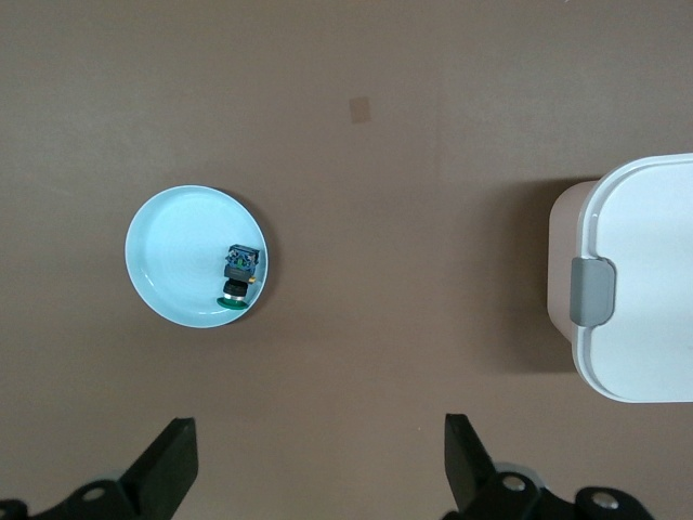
What's the sideways correction so the jaws line up with the light blue plate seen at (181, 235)? No need to be exact. Spell it out. -> left by eight inches
How far does the hand need to go straight ahead to be even with the light blue plate? No need to be exact. Spell it out. -> fifteen inches
